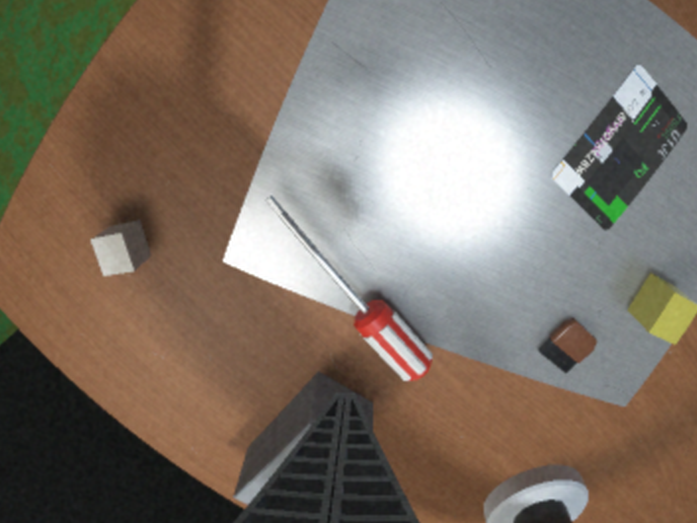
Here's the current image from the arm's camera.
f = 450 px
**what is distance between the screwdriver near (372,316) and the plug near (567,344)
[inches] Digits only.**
5.1

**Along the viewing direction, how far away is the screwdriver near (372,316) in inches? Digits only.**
9.5

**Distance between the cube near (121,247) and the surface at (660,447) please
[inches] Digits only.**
17.6

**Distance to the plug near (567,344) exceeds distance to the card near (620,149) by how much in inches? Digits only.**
1.7

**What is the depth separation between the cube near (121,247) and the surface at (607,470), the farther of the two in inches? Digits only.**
3.6

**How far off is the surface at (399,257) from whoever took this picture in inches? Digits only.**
9.8

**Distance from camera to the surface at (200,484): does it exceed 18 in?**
yep

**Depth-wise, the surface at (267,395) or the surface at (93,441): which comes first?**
surface at (267,395)

